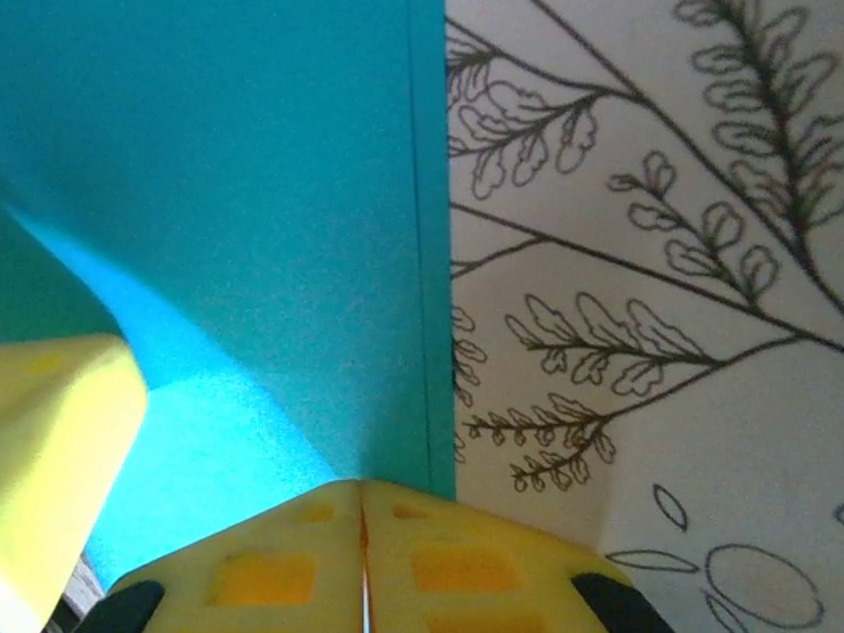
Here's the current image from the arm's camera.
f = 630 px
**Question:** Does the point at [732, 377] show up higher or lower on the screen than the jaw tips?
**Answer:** higher

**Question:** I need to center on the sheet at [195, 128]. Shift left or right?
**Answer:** left

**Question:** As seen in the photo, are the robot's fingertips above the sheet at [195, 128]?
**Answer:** no

